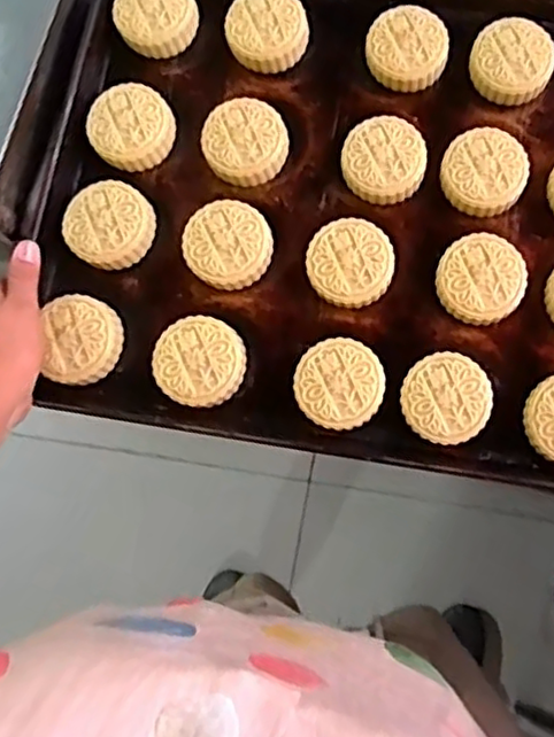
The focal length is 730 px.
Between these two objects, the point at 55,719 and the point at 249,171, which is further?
the point at 249,171

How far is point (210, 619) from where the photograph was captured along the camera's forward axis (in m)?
0.395

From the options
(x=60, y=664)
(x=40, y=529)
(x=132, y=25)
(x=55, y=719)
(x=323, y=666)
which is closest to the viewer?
(x=55, y=719)

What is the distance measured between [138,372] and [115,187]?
0.147 m

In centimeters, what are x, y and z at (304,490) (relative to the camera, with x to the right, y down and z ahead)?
(5.5, 22.1, 137.1)

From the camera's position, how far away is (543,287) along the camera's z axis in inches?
21.43

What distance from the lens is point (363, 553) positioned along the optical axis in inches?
53.30

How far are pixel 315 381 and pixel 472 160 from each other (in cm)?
21.1

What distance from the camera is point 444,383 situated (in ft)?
1.726

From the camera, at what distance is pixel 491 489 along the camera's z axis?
1321mm

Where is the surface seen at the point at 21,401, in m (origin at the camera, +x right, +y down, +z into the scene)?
(-0.174, 0.020, 0.535)

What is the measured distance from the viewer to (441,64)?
0.564 meters

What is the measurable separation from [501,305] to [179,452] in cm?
95.8

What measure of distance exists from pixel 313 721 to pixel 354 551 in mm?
1083

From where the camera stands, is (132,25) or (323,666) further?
(132,25)

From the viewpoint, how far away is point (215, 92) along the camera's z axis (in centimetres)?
61.1

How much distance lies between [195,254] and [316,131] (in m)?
0.148

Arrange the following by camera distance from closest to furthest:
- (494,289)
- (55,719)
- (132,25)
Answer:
1. (55,719)
2. (494,289)
3. (132,25)

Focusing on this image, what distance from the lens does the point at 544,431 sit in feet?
1.677

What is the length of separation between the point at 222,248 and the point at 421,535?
93.8 cm

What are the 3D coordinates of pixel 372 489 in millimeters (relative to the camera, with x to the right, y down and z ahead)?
(180, 219, 1349)

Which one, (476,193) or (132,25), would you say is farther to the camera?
(132,25)

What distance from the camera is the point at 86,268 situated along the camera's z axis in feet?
1.972
